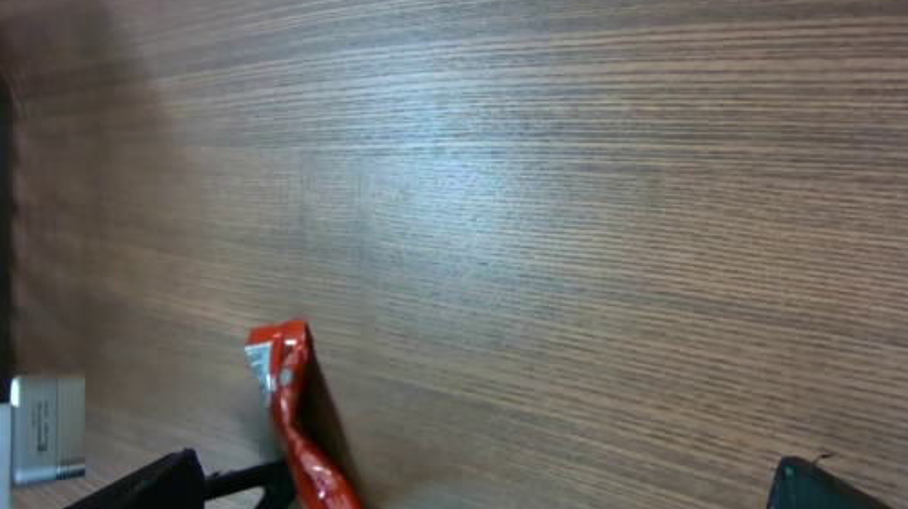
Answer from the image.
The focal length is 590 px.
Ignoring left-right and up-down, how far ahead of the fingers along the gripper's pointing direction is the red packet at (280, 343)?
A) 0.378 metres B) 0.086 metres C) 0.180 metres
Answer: C
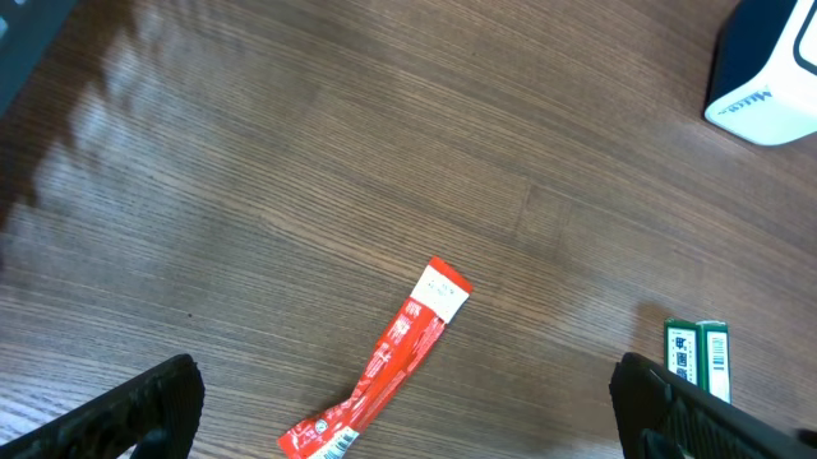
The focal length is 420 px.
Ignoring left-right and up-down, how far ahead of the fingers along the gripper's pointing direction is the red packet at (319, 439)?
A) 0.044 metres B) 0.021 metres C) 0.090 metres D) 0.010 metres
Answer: C
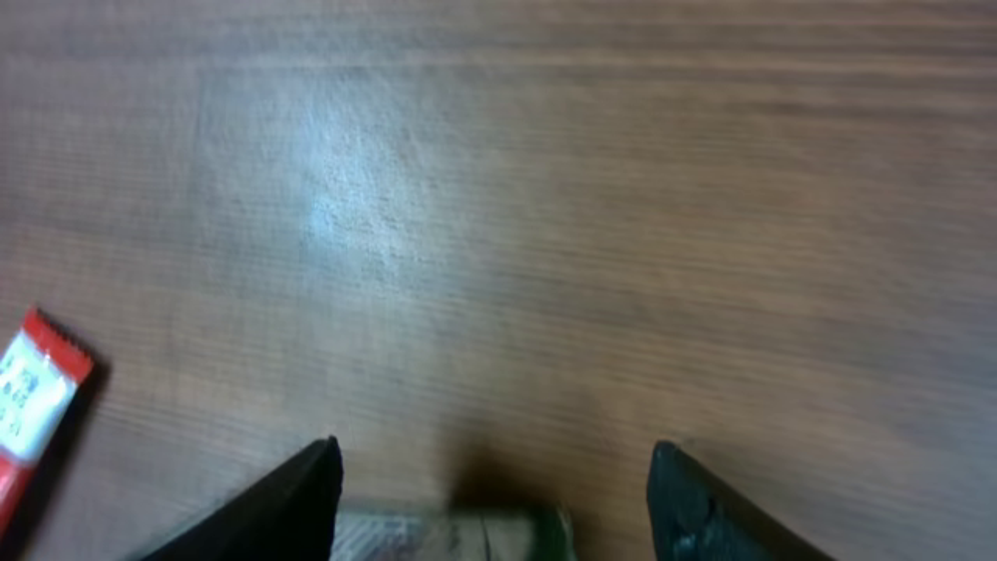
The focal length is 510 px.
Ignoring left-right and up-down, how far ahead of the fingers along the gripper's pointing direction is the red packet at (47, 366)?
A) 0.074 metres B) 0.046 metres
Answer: B
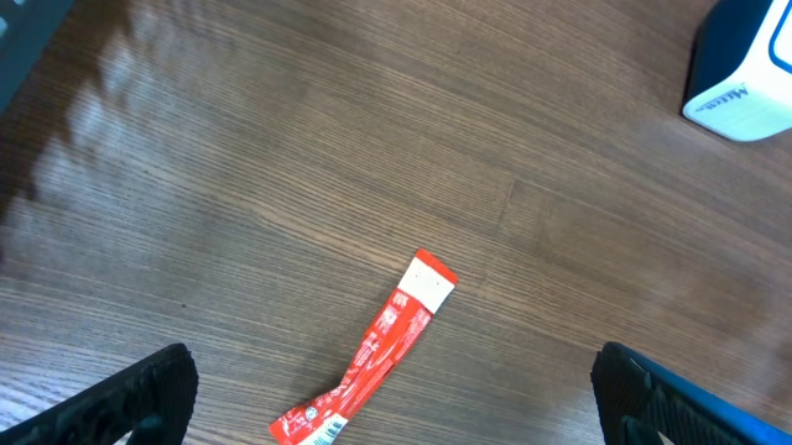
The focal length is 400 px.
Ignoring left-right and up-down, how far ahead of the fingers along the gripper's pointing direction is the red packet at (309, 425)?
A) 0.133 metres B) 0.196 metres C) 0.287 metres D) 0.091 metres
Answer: D
